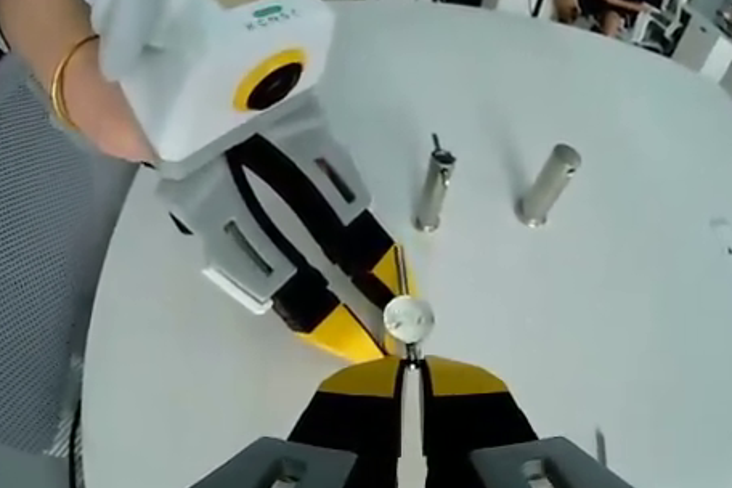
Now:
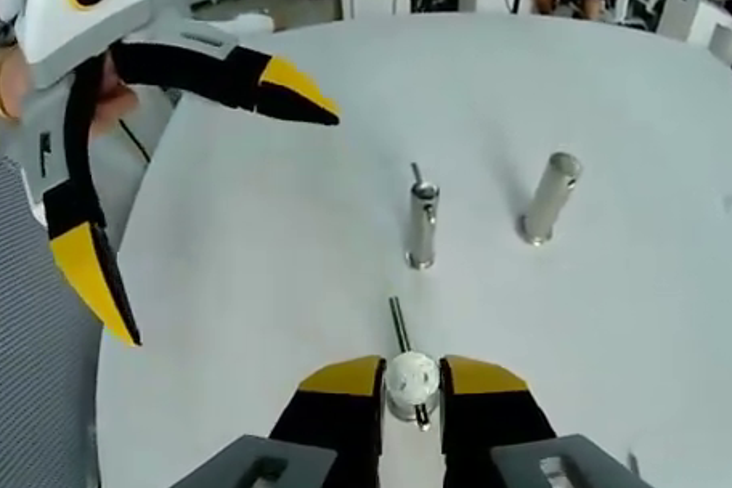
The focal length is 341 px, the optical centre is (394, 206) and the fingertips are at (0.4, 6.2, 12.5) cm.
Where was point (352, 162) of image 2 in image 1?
[372, 126]
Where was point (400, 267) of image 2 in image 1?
[406, 225]
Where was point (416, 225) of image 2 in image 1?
[428, 187]
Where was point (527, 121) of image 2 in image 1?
[534, 116]
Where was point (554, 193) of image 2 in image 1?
[554, 179]
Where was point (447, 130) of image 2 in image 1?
[462, 112]
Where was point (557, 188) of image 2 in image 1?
[557, 174]
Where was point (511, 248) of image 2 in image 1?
[508, 225]
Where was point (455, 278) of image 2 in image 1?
[454, 244]
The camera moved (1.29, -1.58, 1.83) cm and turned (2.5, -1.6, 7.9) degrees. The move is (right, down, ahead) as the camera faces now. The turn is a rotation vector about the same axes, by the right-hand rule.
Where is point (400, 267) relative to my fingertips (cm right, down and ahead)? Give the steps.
Match in image 1: (406, 225)
Lens distortion: small
With the camera's turn undone = (406, 225) rotated by (-2.5, 1.6, -7.9) degrees = (419, 237)
Disparity in y = 237 − 267 = -30 px
Pixels from centre = 237 − 206 = 31 px
Depth = (focal length × move down − pixels from centre × move ahead) ÷ disparity = (341 × (-1.58) − 31 × 1.83) ÷ (-30) = (-538.78 − 56.73) ÷ (-30) = -595.51 ÷ (-30) = 19.9 cm
Right of the camera = (x − centre x) × depth ÷ focal length = (400 − 394) × 19.9 ÷ 341 = 0.4 cm
Down from the camera = (y − centre y) × depth ÷ focal length = (267 − 206) × 19.9 ÷ 341 = 3.6 cm
Offset = (right, down, depth) − fingertips = (0.4, 3.6, 19.9) − (0.4, 6.2, 12.5) = (0.0, -2.6, 7.4) cm
Between the fingers? no
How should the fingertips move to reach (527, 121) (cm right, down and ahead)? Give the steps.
Match in image 1: (534, 116)
Lens distortion: small
With the camera's turn undone = (534, 116) rotated by (-2.5, 1.6, -7.9) degrees = (531, 112)
Disparity in y = 112 − 121 = -9 px, too small to triangulate
Estimated depth ≈ 29.3 cm
Right of the camera ≈ 12.3 cm
Down from the camera ≈ -8.0 cm
Offset = (right, down, depth) − fingertips = (12.3, -8.0, 29.3) − (0.4, 6.2, 12.5) = (11.9, -14.2, 16.8) cm
Between the fingers? no
